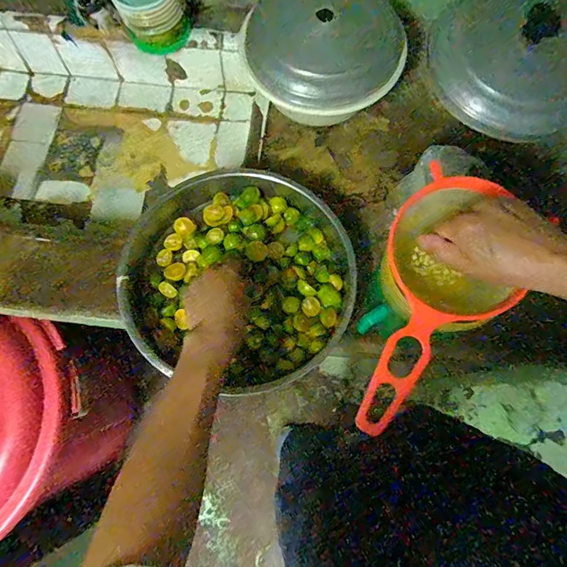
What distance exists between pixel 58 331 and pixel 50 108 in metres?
0.473

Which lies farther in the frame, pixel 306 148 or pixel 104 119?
pixel 104 119

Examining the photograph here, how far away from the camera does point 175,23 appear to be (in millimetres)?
720

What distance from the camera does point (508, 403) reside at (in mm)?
366

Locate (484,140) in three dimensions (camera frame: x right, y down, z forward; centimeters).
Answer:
(29.7, -21.1, 59.0)

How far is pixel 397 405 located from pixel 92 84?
87.2 cm

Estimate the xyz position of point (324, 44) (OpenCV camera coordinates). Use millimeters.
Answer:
(62, -356, 595)

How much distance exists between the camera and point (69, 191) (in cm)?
78.7

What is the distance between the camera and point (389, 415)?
1.327ft

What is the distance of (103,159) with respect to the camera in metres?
0.814

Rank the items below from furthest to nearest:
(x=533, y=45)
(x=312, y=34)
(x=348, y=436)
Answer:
(x=312, y=34)
(x=533, y=45)
(x=348, y=436)

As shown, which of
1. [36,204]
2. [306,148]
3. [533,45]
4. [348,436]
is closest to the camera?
[348,436]

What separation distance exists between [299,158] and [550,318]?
461mm

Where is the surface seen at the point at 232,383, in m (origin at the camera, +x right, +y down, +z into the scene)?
(-0.060, 0.118, 0.471)

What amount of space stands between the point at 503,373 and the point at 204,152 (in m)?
0.659

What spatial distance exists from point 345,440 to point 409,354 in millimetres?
111

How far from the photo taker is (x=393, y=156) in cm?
65.3

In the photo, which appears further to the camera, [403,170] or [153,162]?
[153,162]

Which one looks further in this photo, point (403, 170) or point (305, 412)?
point (403, 170)

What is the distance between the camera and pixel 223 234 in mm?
616

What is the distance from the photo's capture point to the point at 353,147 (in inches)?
26.43

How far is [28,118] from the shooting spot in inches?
32.70

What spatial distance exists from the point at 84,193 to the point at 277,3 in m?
0.490
